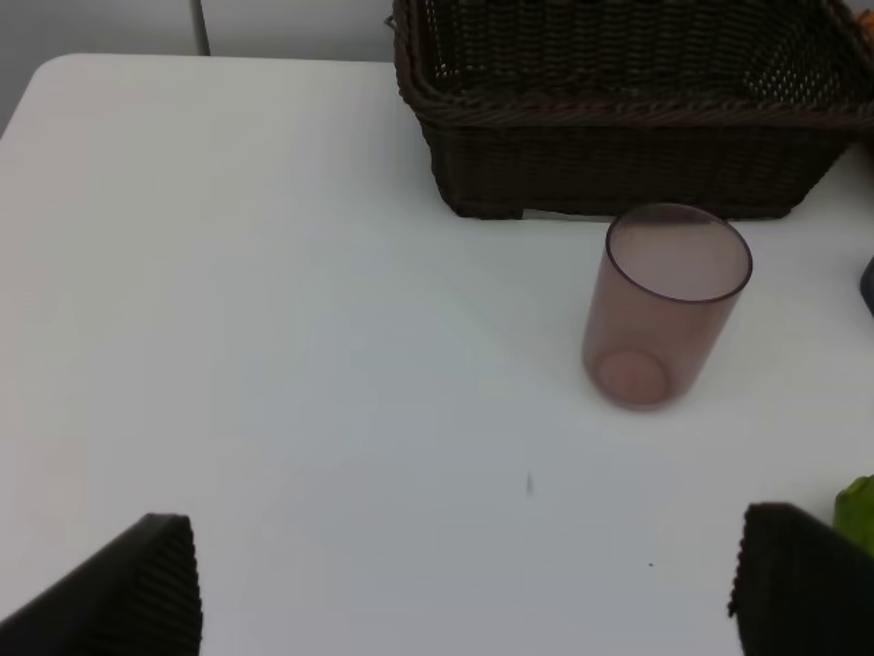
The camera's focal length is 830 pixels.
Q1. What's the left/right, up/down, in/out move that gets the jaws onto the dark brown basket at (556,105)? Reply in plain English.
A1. To bring the fingertips to the dark brown basket, the gripper must move 6.0 cm to the right, 1.1 cm up and 36.8 cm forward.

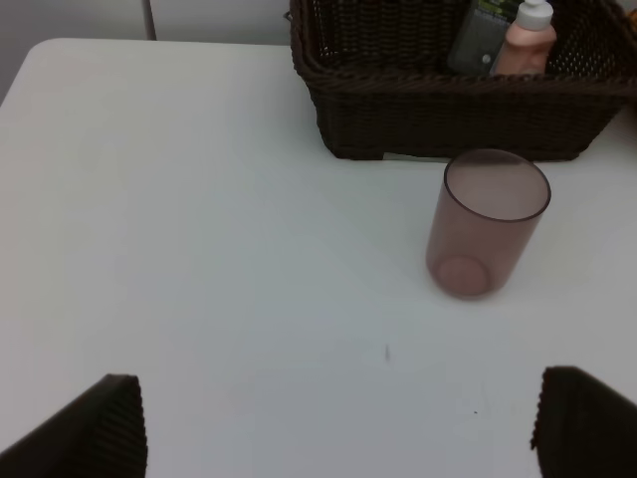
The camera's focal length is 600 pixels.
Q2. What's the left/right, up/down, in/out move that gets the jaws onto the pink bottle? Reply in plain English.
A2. To bring the fingertips to the pink bottle, the gripper must move 16.7 cm to the right, 3.5 cm up and 41.5 cm forward.

